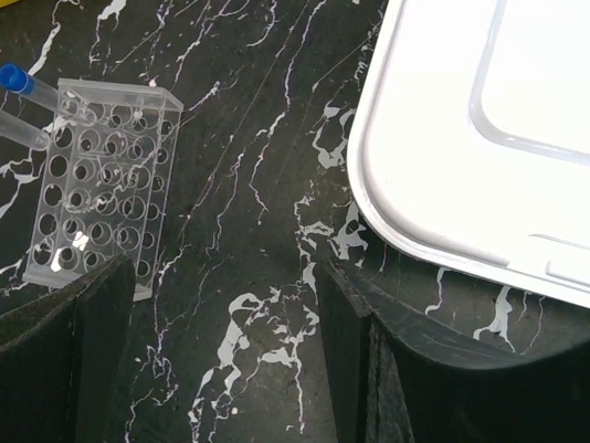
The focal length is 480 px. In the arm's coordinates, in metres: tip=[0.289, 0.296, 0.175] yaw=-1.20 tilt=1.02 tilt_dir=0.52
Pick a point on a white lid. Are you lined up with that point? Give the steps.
White lid: at (530, 157)
Where the gripper would land if lowered vertically: (293, 267)
Gap right in the picture ≈ 0.091 m
Gap up in the picture ≈ 0.030 m
Picture right, in the arm's axes = (cos(yaw), sin(yaw)) = (cos(-1.20), sin(-1.20)) = (0.362, -0.932)
Picture up, in the arm's axes = (-sin(yaw), cos(yaw)) = (0.932, 0.362)
Move = gap right × picture right + gap up × picture up = 0.091 × (0.362, -0.932) + 0.030 × (0.932, 0.362) = (0.061, -0.074) m
New position = tip + move = (0.289, 0.296) + (0.061, -0.074) = (0.350, 0.222) m
Distance to move = √(0.061² + (-0.074)²) = 0.096 m
Lined up (within 0.02 m)? 0.096 ≥ 0.02, so no
